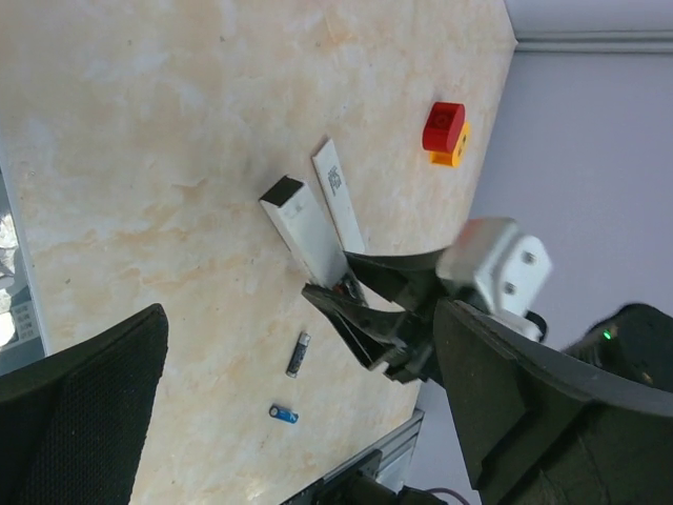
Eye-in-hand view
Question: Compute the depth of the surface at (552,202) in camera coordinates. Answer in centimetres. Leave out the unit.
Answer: 82.9

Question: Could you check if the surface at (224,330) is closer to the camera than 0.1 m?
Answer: no

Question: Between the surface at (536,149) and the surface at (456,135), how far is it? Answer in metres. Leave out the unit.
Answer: 0.353

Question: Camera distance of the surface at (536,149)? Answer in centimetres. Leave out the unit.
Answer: 84.9

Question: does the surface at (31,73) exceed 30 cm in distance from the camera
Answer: no

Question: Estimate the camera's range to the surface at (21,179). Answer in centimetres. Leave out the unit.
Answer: 19.2

